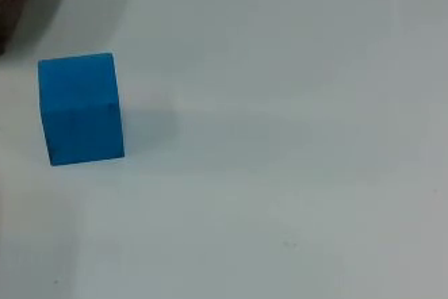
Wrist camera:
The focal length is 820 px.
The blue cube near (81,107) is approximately 1.9 inches in width.
